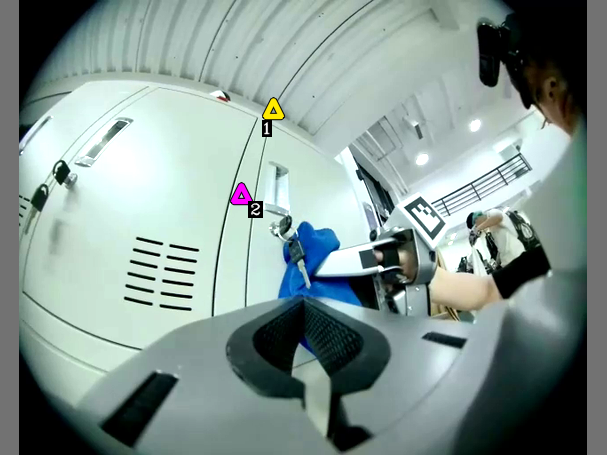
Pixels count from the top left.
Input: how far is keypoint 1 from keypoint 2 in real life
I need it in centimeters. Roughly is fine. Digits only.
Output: 138
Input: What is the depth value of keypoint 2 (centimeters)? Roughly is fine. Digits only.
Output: 16
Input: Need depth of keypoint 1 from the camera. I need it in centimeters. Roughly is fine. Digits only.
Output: 99
